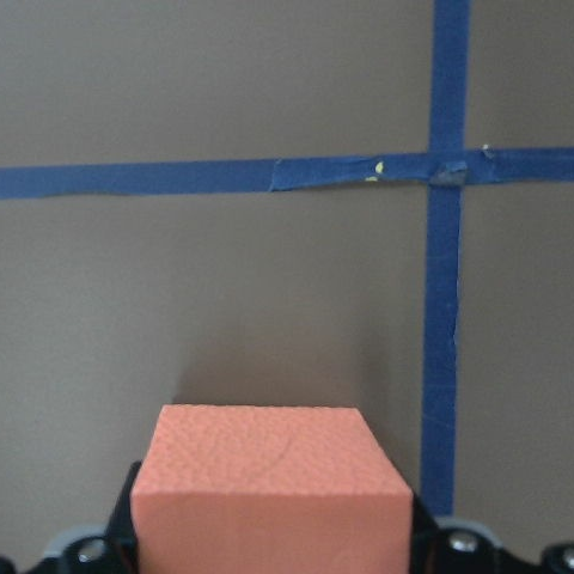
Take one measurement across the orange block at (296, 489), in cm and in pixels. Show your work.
Actual size: about 6.0 cm
Edge pixels: (133, 489), (409, 489)
Size in the image = 409 - 133 = 276 px
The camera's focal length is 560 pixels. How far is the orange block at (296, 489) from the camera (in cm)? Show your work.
Distance from the camera = focal length * actual size / size in the image = 560 * 6.0 / 276 = 12.2 cm
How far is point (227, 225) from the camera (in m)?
0.171
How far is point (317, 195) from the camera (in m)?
0.167
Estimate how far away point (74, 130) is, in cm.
17.4
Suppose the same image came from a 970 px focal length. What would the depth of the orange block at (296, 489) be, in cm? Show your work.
Distance from the camera = focal length * actual size / size in the image = 970 * 6.0 / 276 = 21.1 cm
